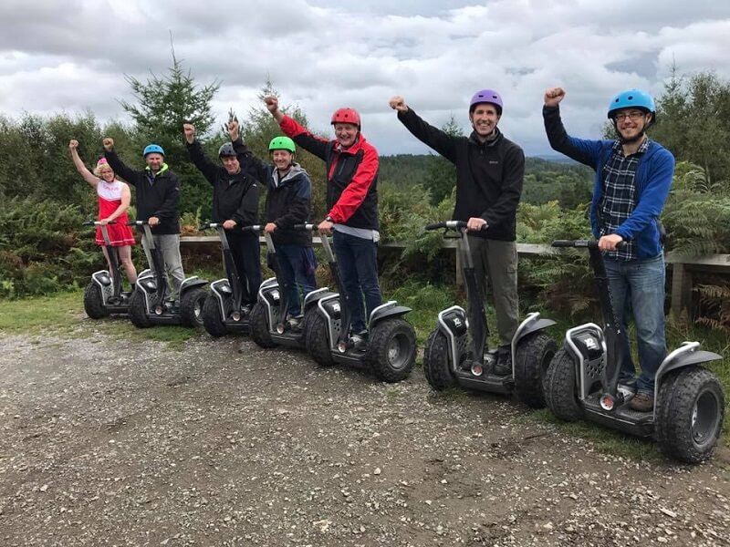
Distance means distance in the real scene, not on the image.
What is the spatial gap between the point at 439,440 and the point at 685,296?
3.04m

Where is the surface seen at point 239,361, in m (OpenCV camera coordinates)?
(-1.26, 0.88, 5.99)

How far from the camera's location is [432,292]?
756 centimetres

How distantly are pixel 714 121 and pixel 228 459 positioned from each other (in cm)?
3240

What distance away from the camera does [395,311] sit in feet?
17.2

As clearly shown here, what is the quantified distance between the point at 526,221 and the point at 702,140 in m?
25.3

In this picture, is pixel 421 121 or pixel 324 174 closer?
pixel 421 121

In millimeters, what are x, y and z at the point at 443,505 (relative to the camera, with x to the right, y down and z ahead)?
(420, 1249, 3211)

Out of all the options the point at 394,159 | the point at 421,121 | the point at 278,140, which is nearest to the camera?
the point at 421,121

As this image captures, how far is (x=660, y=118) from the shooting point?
3039 centimetres

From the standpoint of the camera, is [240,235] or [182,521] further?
[240,235]

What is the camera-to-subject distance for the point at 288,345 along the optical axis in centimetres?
609

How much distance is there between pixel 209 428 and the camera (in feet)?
14.2

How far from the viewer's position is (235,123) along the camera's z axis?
6617 mm

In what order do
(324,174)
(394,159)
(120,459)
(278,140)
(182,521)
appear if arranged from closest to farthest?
(182,521), (120,459), (278,140), (324,174), (394,159)

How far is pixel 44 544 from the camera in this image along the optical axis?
3025 millimetres

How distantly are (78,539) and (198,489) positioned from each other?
661 mm

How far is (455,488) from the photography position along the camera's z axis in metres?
3.38

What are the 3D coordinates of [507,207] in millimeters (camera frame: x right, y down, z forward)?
(1053, -488, 4402)

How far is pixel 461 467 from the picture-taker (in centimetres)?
362

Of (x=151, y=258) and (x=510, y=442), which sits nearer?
(x=510, y=442)

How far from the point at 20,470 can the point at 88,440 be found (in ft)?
1.60

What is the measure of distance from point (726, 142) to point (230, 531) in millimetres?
31880
